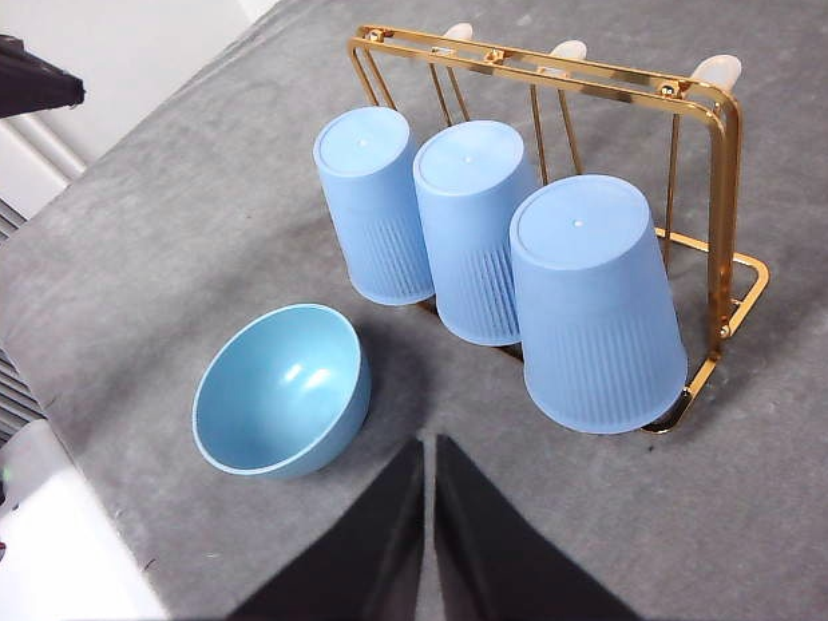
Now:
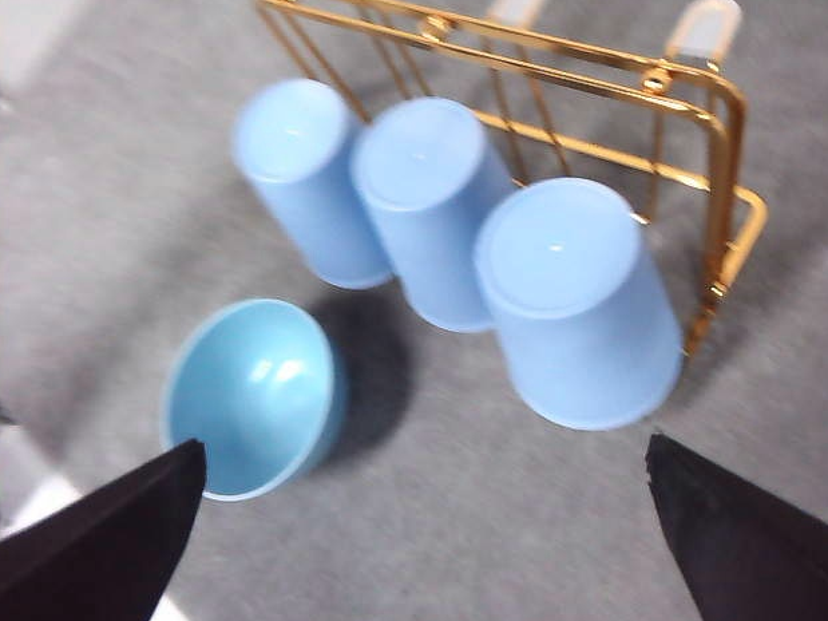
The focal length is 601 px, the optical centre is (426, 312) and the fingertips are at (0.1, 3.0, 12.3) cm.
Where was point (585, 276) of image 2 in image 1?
[600, 241]
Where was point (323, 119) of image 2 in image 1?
[388, 133]
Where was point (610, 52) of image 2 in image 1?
[632, 71]
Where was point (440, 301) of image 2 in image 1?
[470, 304]
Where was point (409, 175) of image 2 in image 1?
[459, 171]
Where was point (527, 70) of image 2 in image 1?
[565, 82]
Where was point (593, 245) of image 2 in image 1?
[609, 219]
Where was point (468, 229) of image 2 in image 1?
[504, 221]
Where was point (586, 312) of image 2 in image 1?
[599, 268]
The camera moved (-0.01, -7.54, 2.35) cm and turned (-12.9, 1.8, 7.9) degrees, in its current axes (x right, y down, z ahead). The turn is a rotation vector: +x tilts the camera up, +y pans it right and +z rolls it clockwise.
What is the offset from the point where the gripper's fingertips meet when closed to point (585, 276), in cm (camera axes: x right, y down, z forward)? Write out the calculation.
Same point in image 1: (600, 241)
Lens distortion: small
Corrected for the turn = (600, 241) rotated by (12.9, -1.8, -7.9) degrees = (568, 75)
Shift in y = 75 - 276 = -201 px
Pixels from centre = 75 - 312 = -237 px
Depth = (focal length · move down - pixels from centre · move ahead) / shift = (601 · (-7.54) - (-237) · 2.35) / (-201) = (-4531.54 - (-556.95)) / (-201) = -3974.59 / (-201) = 19.8 cm
Right of the camera = (x - centre x) · depth / focal length = (585 - 426) · 19.8 / 601 = 5.2 cm
Down from the camera = (y - centre y) · depth / focal length = (276 - 312) · 19.8 / 601 = -1.2 cm
Offset = (right, down, depth) - fingertips = (5.2, -1.2, 19.8) - (0.1, 3.0, 12.3) = (5.1, -4.2, 7.5) cm
Would the fingertips close on that exact spot? no
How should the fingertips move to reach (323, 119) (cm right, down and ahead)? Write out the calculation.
Same point in image 1: (388, 133)
Lens distortion: small
Corrected for the turn = (388, 133) rotated by (12.9, -1.8, -7.9) degrees = (327, -19)
Shift in y = -19 - 119 = -138 px
Pixels from centre = -19 - 312 = -331 px
Depth = (focal length · move down - pixels from centre · move ahead) / shift = (601 · (-7.54) - (-331) · 2.35) / (-138) = (-4531.54 - (-777.85)) / (-138) = -3753.69 / (-138) = 27.2 cm
Right of the camera = (x - centre x) · depth / focal length = (323 - 426) · 27.2 / 601 = -4.7 cm
Down from the camera = (y - centre y) · depth / focal length = (119 - 312) · 27.2 / 601 = -8.7 cm
Offset = (right, down, depth) - fingertips = (-4.7, -8.7, 27.2) - (0.1, 3.0, 12.3) = (-4.8, -11.7, 14.9) cm
Would the fingertips close on that exact spot? no
